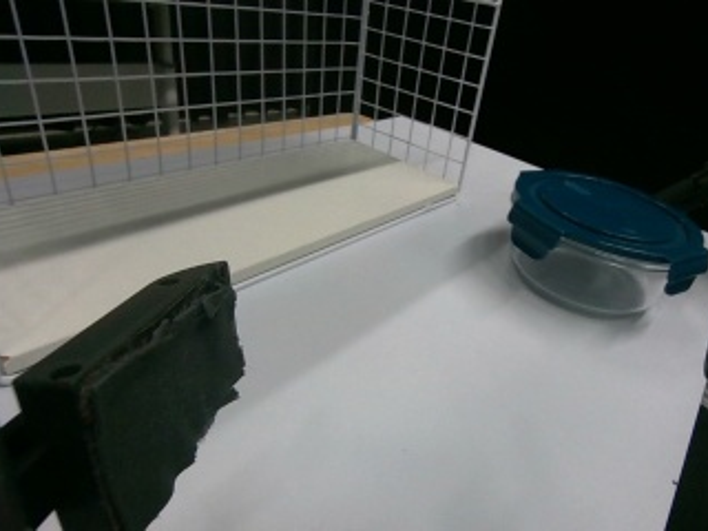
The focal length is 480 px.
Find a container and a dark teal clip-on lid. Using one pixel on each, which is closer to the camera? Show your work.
Container: pixel (611, 251), depth ≈ 32.0 cm
Dark teal clip-on lid: pixel (574, 206), depth ≈ 35.8 cm
Compare the depths: 32.0 < 35.8
Closer to the camera: container
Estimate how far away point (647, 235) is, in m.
0.338
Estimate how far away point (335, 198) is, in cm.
42.6
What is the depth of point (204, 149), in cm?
49.0
